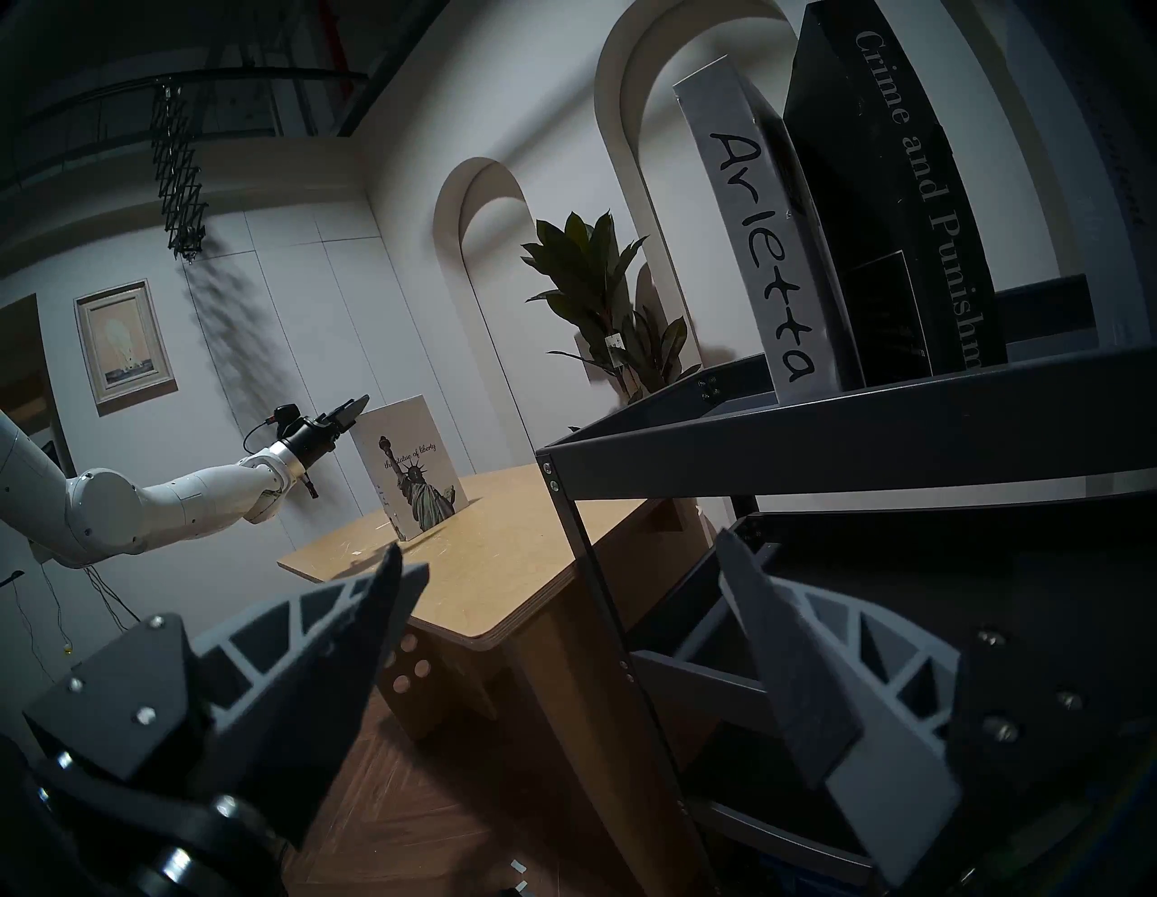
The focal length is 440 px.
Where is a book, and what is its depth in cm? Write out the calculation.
Pixel: (407, 462)
Endpoints: (372, 482), (445, 450)
Span in the image = sqrt((445 - 372)^2 + (482 - 450)^2) = 80 px
Actual span ≈ 17.4 cm
Distance from the camera = focal length * actual span / span in the image = 440 * 17.4 / 80 = 95.7 cm
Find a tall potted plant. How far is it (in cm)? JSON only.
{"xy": [580, 257], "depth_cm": 160.1}
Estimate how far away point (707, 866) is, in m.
0.570
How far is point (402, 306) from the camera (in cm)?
276.9
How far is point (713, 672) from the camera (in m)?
0.409
